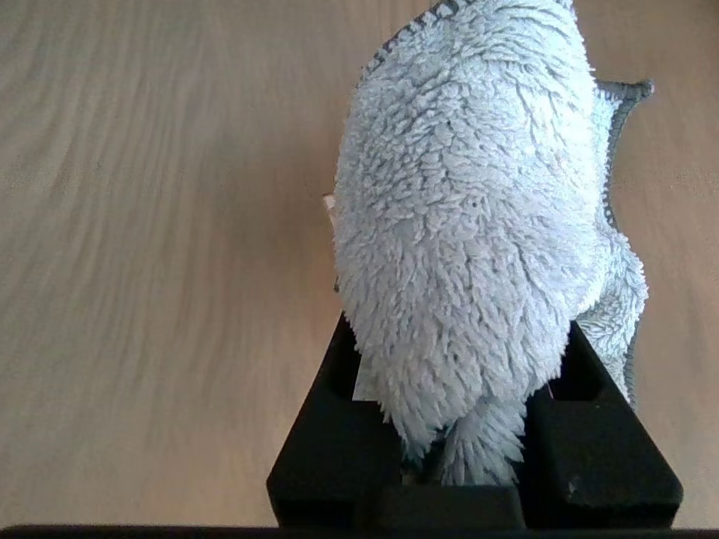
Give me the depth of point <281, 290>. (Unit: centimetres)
Roughly 23.8 cm from the viewpoint.
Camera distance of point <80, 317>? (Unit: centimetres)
I'd say 21.7 cm.
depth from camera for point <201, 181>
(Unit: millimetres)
About 218 mm.
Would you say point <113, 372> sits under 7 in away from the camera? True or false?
false
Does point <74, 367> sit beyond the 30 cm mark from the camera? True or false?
false
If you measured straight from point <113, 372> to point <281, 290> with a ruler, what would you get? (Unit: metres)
roughly 0.080 m
